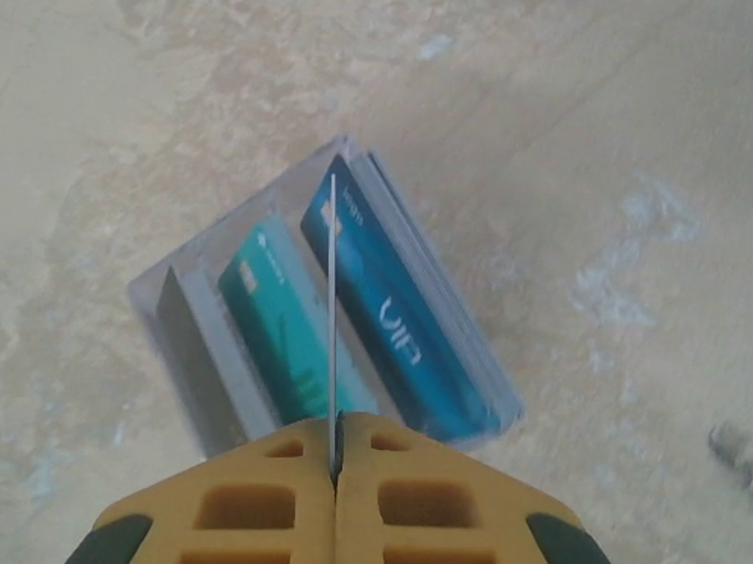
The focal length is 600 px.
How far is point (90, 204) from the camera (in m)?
0.28
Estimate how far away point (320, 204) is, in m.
0.19
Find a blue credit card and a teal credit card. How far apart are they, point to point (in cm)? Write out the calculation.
Blue credit card: at (438, 400), depth ~ 17.3 cm
Teal credit card: at (280, 315), depth ~ 20.3 cm
Offset in the image plane ~ 5.3 cm
Depth offset = 20.3 - 17.3 = 3.0 cm
Total distance = sqrt(offset in the image plane**2 + depth offset**2) = sqrt(5.3**2 + 3.0**2) = 6.1 cm
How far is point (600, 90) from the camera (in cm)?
24.0
